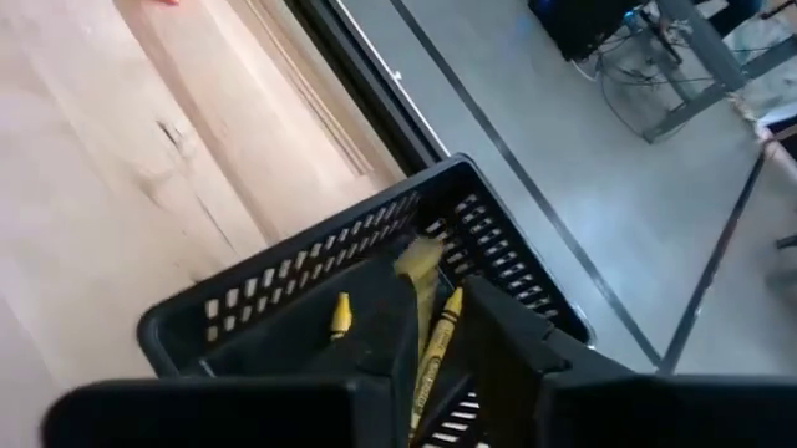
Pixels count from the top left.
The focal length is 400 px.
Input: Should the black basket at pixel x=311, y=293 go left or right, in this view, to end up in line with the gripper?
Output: right
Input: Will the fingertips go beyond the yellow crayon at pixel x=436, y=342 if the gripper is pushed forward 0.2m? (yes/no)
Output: yes
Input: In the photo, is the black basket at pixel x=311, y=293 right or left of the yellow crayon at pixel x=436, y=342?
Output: left
